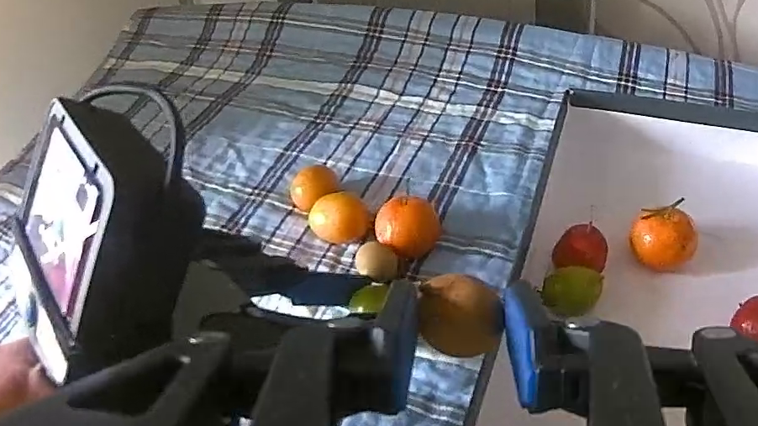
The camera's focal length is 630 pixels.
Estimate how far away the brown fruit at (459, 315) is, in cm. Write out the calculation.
Real span ≈ 1.9 cm
Edges: (459, 357), (461, 274)
Span in pixels = √((461 - 459)² + (357 - 274)²) = 83 px
Distance from the camera = focal length · real span / span in pixels = 630 · 1.9 / 83 = 14.4 cm
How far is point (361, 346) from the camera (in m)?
0.10
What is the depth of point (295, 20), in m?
0.60
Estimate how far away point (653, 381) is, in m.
0.08
